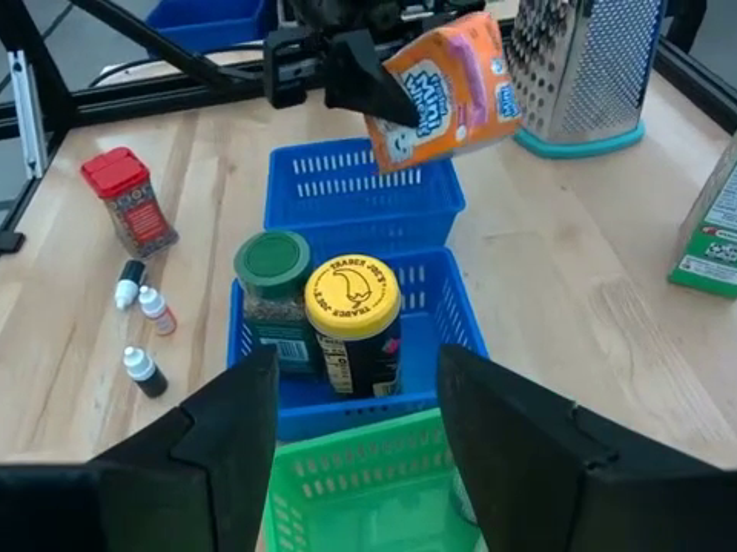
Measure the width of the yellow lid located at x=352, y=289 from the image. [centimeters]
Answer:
~5 cm
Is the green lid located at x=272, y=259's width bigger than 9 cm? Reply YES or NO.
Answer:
NO
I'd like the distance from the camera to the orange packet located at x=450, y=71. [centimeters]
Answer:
~28 cm
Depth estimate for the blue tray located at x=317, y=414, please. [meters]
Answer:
~0.27 m
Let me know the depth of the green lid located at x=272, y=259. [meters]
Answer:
~0.28 m
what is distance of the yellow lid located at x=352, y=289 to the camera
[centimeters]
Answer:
~26 cm
